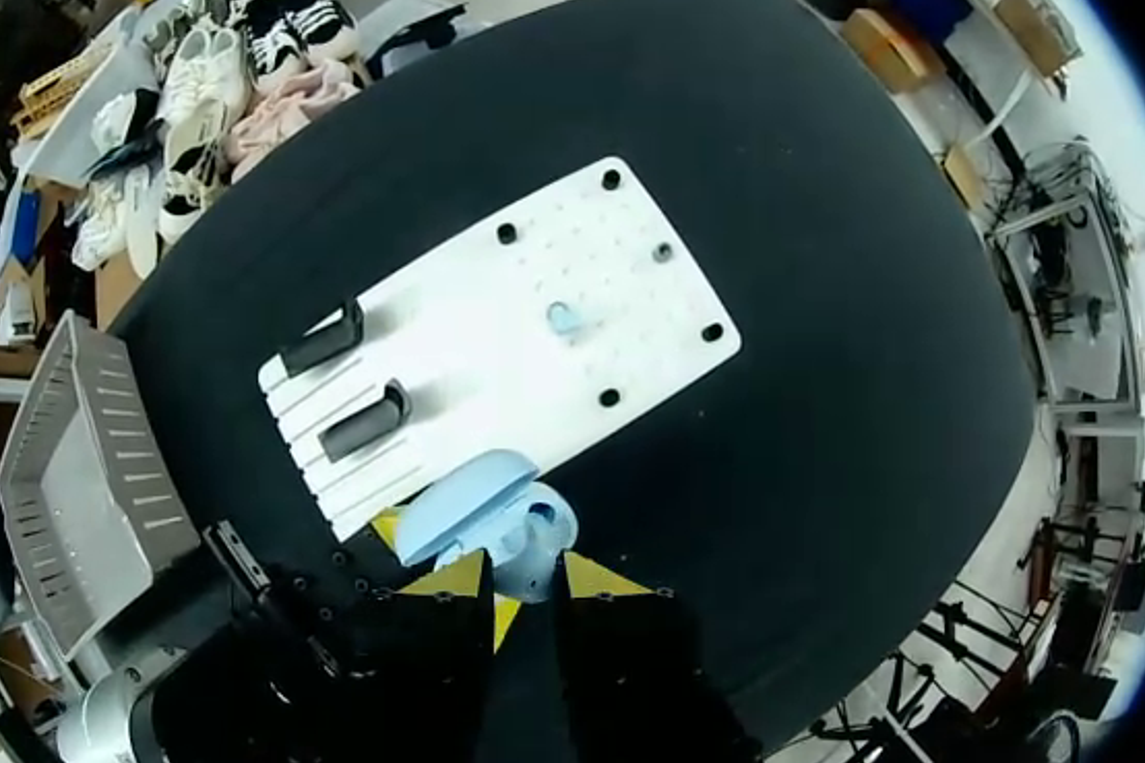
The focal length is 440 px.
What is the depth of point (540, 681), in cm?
26.3
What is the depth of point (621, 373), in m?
0.263
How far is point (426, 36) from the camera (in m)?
0.835
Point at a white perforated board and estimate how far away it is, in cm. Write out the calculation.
Location: (459, 329)
Edges: (430, 251), (556, 465)
Apparent size = sqrt((556 - 430)**2 + (465 - 251)**2) = 248 px
Physical size ~ 15.8 cm
Depth = focal length * physical size / apparent size = 440 * 15.8 / 248 = 28.0 cm
